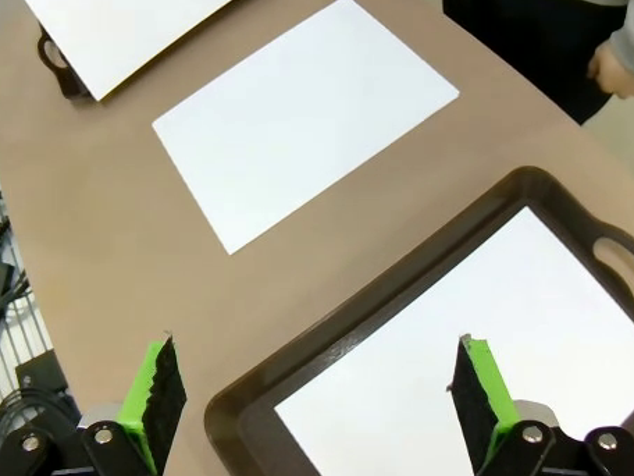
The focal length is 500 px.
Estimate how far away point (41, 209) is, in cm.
57.4
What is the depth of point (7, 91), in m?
0.691
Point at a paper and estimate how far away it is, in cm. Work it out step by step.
Position in the image: (335, 89)
Endpoints: (191, 189), (402, 43)
Size in pixels = √((402 - 191)² + (189 - 43)²) = 257 px
True size ≈ 29.4 cm
Depth = focal length × true size / size in pixels = 500 × 29.4 / 257 = 57.2 cm
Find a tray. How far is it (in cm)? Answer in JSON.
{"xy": [271, 469], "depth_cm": 39.5}
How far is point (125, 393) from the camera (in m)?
0.459
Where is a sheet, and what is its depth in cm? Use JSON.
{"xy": [376, 425], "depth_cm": 39.6}
